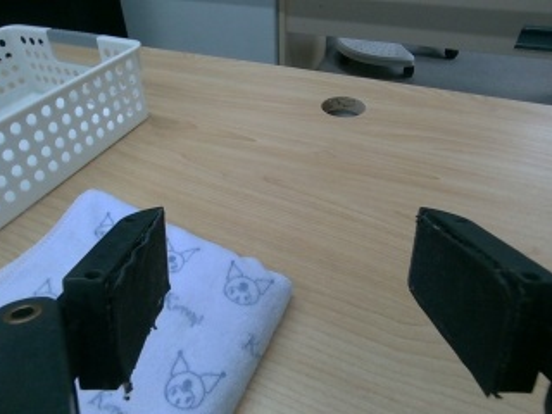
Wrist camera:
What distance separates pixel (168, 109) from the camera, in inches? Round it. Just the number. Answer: 17
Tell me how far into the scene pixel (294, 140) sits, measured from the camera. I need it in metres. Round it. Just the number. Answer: 0.38
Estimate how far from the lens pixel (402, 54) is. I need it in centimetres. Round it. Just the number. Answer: 177
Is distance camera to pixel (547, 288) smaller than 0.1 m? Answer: yes
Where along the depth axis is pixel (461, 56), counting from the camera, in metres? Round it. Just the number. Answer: 1.95
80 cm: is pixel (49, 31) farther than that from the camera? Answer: no
